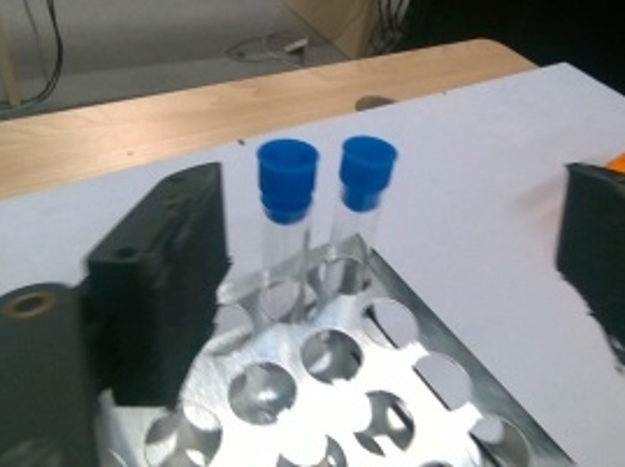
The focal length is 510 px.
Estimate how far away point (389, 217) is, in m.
0.312
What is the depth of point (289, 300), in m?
0.162
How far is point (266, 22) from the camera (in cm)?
210.1
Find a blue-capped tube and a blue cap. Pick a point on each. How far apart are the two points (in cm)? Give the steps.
Blue-capped tube: pixel (289, 156), depth ≈ 13.0 cm
Blue cap: pixel (368, 152), depth ≈ 14.6 cm
Offset in the image plane ≈ 2.1 cm
Depth offset = 14.6 − 13.0 = 1.6 cm
Straight-line distance = √(offset in the image plane² + depth offset²) = √(2.1² + 1.6²) = 2.6 cm
